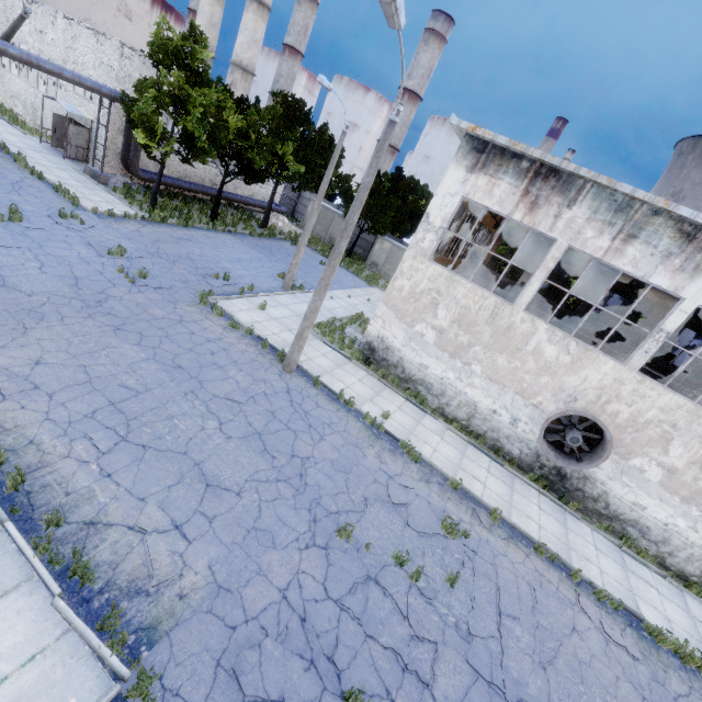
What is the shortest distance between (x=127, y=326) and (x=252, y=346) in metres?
4.09

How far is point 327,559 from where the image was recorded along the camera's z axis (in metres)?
7.39

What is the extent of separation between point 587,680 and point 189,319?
15.0 meters

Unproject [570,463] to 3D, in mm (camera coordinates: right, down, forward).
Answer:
(7989, 4084, 12750)

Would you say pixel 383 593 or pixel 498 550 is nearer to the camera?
pixel 383 593

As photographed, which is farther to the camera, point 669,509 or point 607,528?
point 607,528

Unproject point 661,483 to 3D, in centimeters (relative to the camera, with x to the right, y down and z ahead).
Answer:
(1067, 454, 1205)

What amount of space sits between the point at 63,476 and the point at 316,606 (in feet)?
17.4

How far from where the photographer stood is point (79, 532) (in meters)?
5.92

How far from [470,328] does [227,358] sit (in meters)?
9.25

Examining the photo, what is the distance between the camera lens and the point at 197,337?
12383 millimetres

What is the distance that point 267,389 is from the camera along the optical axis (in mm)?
11492

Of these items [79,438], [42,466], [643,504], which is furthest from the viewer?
[643,504]

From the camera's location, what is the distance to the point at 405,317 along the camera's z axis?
15109 millimetres

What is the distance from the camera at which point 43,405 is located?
7.63 metres

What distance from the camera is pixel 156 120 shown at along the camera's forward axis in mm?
20609

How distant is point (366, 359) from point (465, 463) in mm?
6135

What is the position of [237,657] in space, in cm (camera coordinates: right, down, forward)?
(-172, 465, 532)

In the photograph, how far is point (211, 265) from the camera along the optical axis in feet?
61.0

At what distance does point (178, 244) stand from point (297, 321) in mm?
8437

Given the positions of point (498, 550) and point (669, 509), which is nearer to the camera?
point (498, 550)

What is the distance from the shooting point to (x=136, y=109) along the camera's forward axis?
19.8 m

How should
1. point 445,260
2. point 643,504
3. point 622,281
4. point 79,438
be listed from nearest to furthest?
point 79,438
point 643,504
point 445,260
point 622,281
